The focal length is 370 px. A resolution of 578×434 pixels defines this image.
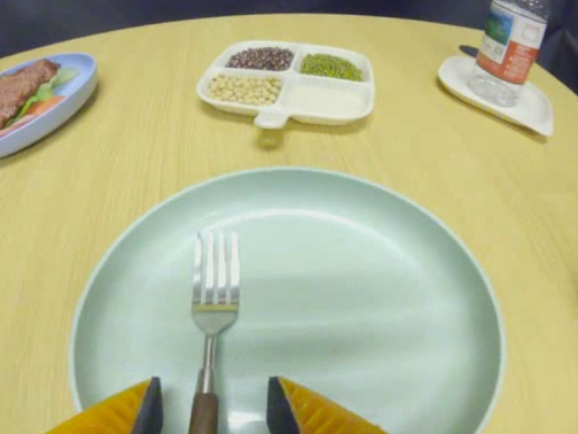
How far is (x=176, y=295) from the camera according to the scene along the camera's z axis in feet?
0.58

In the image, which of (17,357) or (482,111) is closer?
(17,357)

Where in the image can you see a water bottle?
(513, 26)

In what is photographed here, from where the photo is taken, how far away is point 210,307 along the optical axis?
172 mm

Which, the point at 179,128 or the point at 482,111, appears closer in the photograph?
the point at 179,128

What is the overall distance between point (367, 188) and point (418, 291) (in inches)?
2.93

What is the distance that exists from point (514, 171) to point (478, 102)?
0.366 ft

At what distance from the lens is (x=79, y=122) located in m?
0.30

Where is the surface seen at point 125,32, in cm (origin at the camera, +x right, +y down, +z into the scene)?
(-24.6, -34.5, 48.0)

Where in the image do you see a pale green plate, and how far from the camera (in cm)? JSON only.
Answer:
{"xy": [356, 286], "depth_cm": 19.0}

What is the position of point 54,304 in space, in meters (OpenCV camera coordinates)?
(-0.127, 0.056, 0.167)

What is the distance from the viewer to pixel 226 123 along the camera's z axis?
0.30 metres

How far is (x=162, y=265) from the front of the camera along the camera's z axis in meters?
0.19

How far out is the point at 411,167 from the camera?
0.27 meters

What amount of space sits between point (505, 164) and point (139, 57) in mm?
434

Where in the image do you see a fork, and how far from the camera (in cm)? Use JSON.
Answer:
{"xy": [207, 377], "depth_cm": 13.8}

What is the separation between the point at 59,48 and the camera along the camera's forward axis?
0.45 metres

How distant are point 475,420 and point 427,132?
0.875 feet

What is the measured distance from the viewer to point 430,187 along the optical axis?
258mm

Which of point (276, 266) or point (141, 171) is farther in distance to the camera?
point (141, 171)
